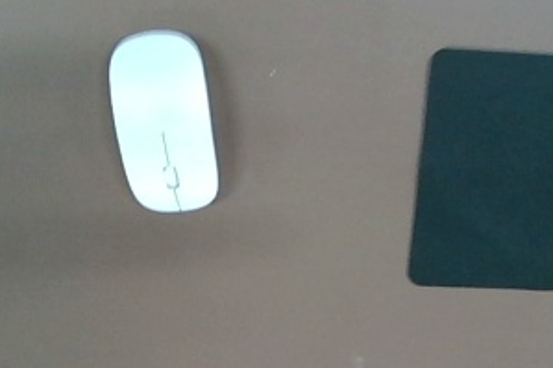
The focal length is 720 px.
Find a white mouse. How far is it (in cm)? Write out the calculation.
Location: (156, 67)
Edges: (151, 32), (174, 212)
Apparent size = √((174 - 151)² + (212 - 32)²) = 181 px
Physical size ≈ 11.3 cm
Depth = focal length · physical size / apparent size = 720 · 11.3 / 181 = 45.0 cm
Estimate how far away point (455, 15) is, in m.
0.436
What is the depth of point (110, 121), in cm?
45.5
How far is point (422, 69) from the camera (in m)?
0.448
